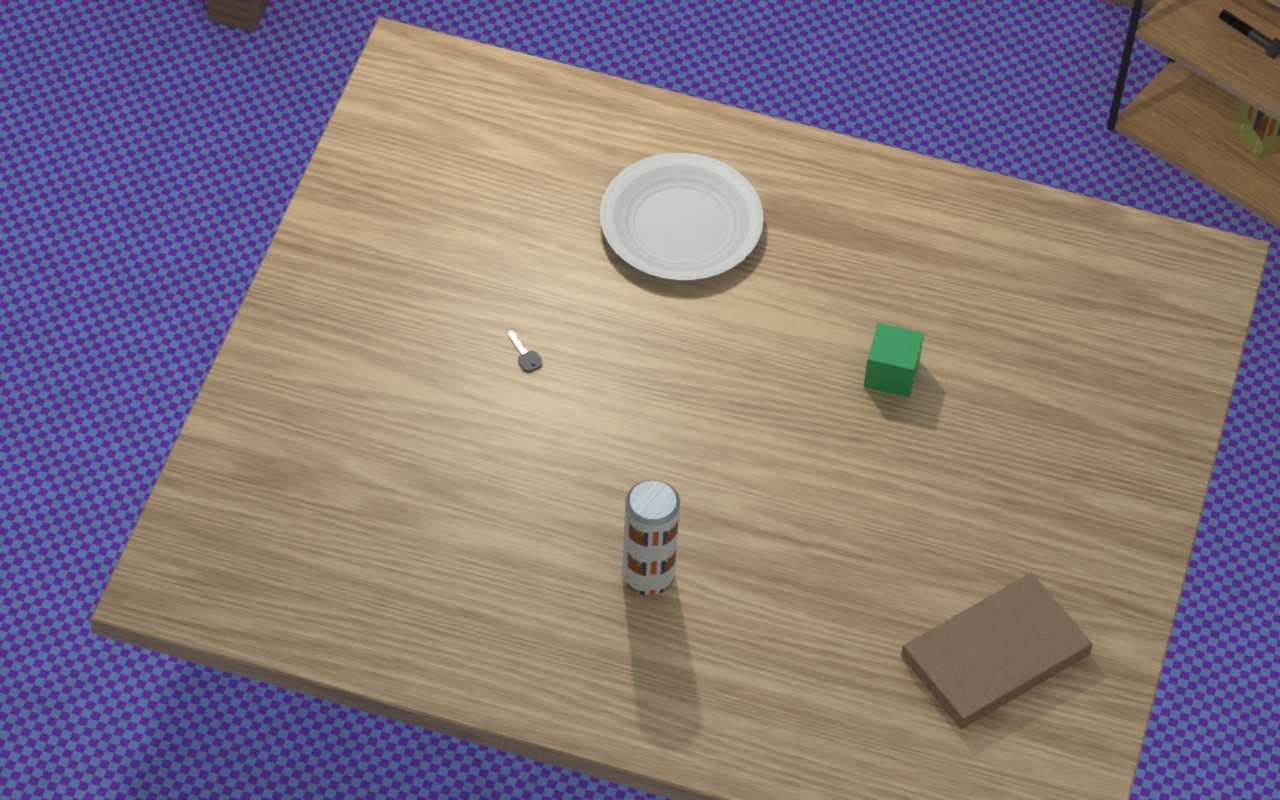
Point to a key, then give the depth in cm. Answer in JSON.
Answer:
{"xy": [526, 356], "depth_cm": 354.5}

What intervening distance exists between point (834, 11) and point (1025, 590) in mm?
1900

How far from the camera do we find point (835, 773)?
326.8cm

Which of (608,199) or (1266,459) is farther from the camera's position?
(1266,459)

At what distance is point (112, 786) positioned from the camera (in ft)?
14.09

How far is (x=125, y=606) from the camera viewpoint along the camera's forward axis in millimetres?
3354

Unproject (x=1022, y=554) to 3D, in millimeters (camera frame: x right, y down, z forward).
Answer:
(384, 155, 3423)

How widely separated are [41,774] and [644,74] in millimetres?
1416

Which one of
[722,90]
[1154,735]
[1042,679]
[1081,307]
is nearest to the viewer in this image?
[1042,679]

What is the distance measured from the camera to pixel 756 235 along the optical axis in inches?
142.90

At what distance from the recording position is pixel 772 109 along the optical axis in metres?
4.99

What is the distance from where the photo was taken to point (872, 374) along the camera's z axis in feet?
11.54

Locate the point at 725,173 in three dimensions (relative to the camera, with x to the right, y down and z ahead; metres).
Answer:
(0.092, -0.245, 3.681)

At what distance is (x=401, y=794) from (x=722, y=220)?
3.350ft

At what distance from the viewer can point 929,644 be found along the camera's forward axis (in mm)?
3331

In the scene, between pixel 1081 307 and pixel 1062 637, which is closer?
pixel 1062 637

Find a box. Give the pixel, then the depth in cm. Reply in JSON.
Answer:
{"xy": [996, 650], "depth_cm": 332.9}

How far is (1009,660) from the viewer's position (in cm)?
332.3

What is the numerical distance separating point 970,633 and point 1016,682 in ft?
0.23
